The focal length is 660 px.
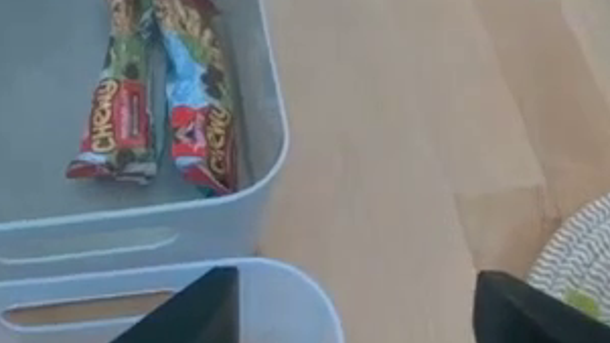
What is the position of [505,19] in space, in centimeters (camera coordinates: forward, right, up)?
(36.6, 11.0, 8.3)

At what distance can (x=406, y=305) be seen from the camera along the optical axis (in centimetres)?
27.0

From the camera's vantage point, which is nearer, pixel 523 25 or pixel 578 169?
pixel 578 169

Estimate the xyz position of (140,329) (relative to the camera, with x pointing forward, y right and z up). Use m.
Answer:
(0.081, -0.020, -0.020)

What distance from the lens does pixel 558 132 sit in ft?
1.069

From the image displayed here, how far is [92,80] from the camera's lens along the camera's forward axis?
31.8 centimetres

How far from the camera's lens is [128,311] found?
25.5 centimetres

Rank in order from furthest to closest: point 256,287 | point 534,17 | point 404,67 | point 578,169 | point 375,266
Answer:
1. point 534,17
2. point 404,67
3. point 578,169
4. point 375,266
5. point 256,287

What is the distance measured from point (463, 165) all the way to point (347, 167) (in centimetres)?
5.5

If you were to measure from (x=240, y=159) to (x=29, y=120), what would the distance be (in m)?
0.102

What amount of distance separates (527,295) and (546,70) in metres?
0.280

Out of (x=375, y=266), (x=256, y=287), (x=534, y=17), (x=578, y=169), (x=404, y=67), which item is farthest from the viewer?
(x=534, y=17)

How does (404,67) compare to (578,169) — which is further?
(404,67)

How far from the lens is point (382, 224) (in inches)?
11.43

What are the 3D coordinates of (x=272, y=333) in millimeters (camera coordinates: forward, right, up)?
(245, -12, -61)

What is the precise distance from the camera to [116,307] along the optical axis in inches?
10.06

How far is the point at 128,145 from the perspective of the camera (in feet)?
0.895

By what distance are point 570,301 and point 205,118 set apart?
6.56 inches

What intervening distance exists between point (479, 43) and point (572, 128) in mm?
67

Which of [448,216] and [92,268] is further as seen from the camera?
[448,216]

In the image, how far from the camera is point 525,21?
1.200 ft

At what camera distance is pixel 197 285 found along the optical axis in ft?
0.323

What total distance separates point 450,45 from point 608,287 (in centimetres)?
14.8
